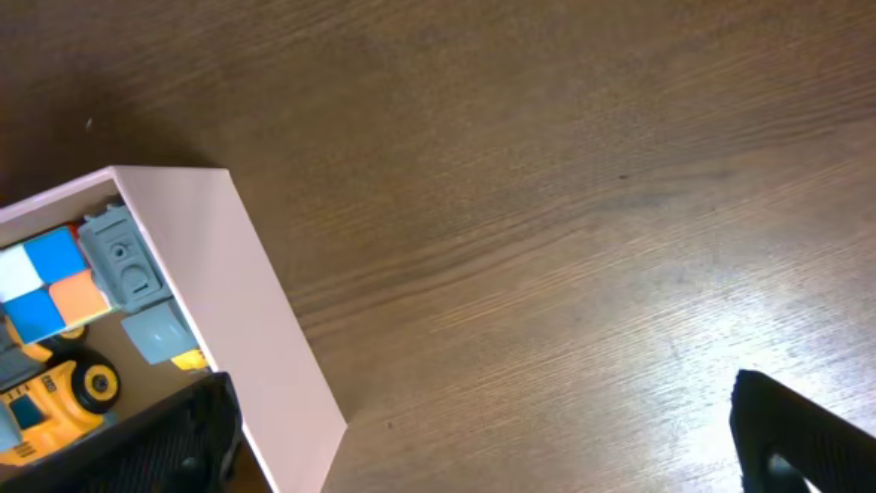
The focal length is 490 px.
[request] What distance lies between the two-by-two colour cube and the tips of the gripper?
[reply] 27.3 cm in a straight line.
